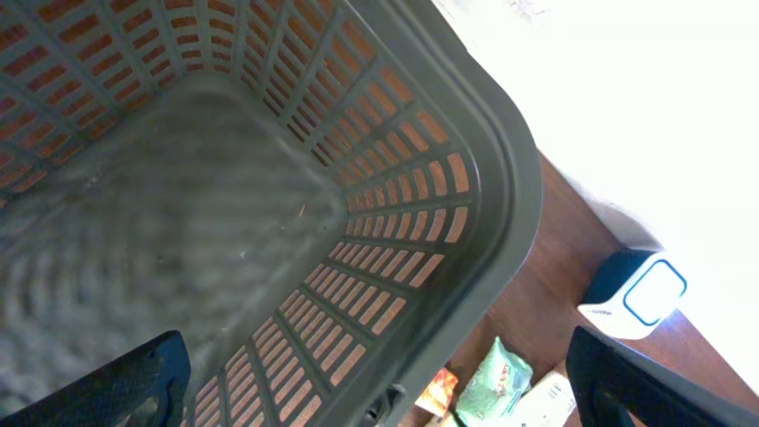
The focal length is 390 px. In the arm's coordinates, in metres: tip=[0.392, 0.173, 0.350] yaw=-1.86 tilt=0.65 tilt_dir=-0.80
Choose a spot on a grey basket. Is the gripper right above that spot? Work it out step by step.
Grey basket: at (354, 72)
Going straight down, the gripper lands at: (268, 274)
Error right in the image ≈ 0.036 m
Error up in the image ≈ 0.146 m
Image right, in the arm's axes = (cos(yaw), sin(yaw)) = (cos(-1.86), sin(-1.86)) = (-0.285, -0.958)
Image up, in the arm's axes = (-sin(yaw), cos(yaw)) = (0.958, -0.285)
Move = error right × image right + error up × image up = 0.036 × (-0.285, -0.958) + 0.146 × (0.958, -0.285) = (0.130, -0.076) m
Target = tip + move = (0.392, 0.173) + (0.130, -0.076) = (0.522, 0.097) m
Length of the move = √(0.130² + (-0.076)²) = 0.151 m
Lined up (within 0.02 m)? 0.151 ≥ 0.02, so no
